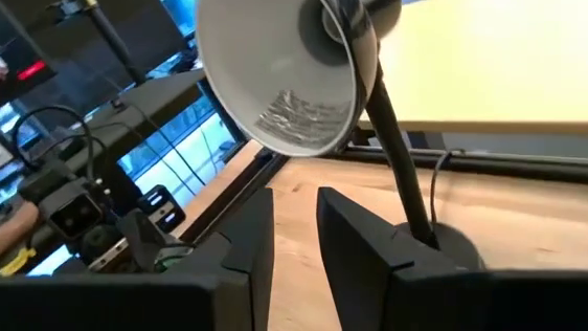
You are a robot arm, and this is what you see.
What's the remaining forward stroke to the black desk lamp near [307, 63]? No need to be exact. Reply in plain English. That'd be 0.15m.
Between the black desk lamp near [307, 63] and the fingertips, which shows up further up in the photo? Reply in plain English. The black desk lamp near [307, 63] is further up in the photo.
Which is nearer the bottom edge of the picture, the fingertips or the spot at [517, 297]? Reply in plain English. The spot at [517, 297] is closer to the bottom edge than the fingertips.
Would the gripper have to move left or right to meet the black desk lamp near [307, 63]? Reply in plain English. Right, judging by the image.
